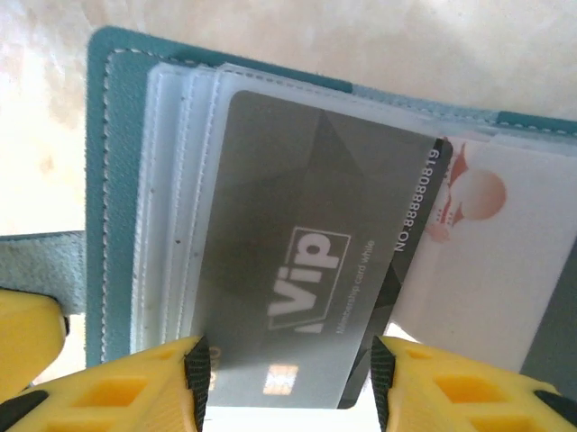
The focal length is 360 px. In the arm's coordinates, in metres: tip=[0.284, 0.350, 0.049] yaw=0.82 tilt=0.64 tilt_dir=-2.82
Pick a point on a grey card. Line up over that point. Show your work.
Grey card: at (297, 252)
Going straight down, the gripper lands at: (296, 349)
Offset right in the image ≈ 0.003 m
Offset up in the image ≈ 0.029 m
Image right, in the arm's axes = (cos(yaw), sin(yaw)) = (cos(0.82), sin(0.82)) = (0.682, 0.731)
Image up, in the arm's axes = (-sin(yaw), cos(yaw)) = (-0.731, 0.682)
Move = offset right × image right + offset up × image up = 0.003 × (0.682, 0.731) + 0.029 × (-0.731, 0.682) = (-0.019, 0.022) m
Target = tip + move = (0.284, 0.350) + (-0.019, 0.022) = (0.265, 0.372) m
Length of the move = √((-0.019)² + 0.022²) = 0.029 m
Lined up already (within 0.02 m)? 0.029 ≥ 0.02, so no
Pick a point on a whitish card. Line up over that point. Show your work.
Whitish card: at (487, 261)
Going straight down, the gripper lands at: (296, 349)
Offset right in the image ≈ 0.042 m
Offset up in the image ≈ 0.025 m
Image right, in the arm's axes = (cos(yaw), sin(yaw)) = (cos(0.82), sin(0.82)) = (0.682, 0.731)
Image up, in the arm's axes = (-sin(yaw), cos(yaw)) = (-0.731, 0.682)
Move = offset right × image right + offset up × image up = 0.042 × (0.682, 0.731) + 0.025 × (-0.731, 0.682) = (0.010, 0.048) m
Target = tip + move = (0.284, 0.350) + (0.010, 0.048) = (0.294, 0.398) m
Length of the move = √(0.010² + 0.048²) = 0.049 m
Lined up already (within 0.02 m)? 0.049 ≥ 0.02, so no
